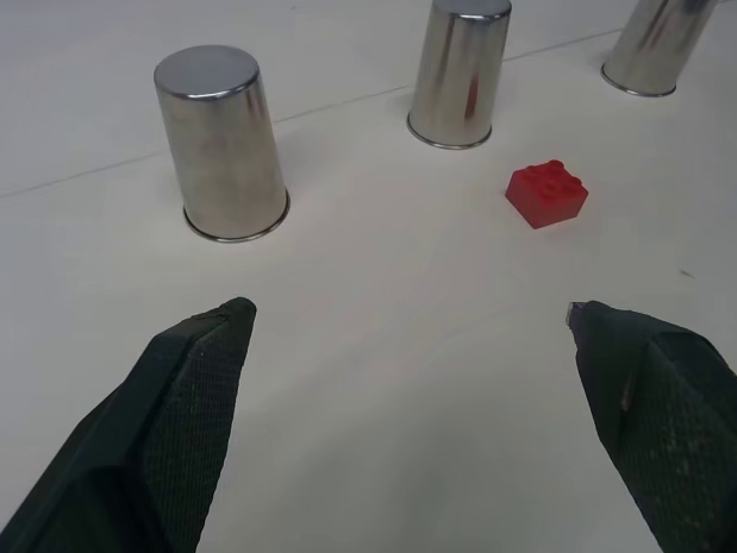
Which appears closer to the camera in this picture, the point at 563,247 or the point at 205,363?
the point at 205,363

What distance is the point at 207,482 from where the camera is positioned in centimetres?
7.5

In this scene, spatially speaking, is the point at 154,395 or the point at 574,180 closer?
the point at 154,395

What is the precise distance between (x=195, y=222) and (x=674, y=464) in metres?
0.23

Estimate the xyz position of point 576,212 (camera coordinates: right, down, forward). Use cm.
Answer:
(11.7, -3.6, 26.2)

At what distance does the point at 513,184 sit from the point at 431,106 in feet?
0.23

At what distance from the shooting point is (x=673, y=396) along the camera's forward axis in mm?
66

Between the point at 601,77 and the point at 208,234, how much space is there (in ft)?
1.07

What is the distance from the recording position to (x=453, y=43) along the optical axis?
0.25 meters

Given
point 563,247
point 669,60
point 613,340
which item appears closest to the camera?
point 613,340

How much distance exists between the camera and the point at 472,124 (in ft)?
0.95

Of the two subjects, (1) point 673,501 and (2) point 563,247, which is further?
(2) point 563,247

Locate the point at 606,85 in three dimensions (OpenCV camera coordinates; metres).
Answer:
(0.186, -0.150, 0.362)

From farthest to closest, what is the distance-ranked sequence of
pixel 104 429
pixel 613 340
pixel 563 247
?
pixel 563 247, pixel 613 340, pixel 104 429

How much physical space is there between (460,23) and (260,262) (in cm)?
16.2

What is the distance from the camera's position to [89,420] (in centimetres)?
6.3

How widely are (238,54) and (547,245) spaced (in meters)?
0.18

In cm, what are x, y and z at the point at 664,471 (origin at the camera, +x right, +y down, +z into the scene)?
(4.4, 2.9, 6.8)

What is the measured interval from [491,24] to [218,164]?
0.16 m

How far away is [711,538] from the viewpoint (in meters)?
0.06

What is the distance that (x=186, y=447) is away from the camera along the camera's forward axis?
0.07 meters

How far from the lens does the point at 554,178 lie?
25.8 centimetres

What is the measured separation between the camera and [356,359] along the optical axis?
0.636 ft
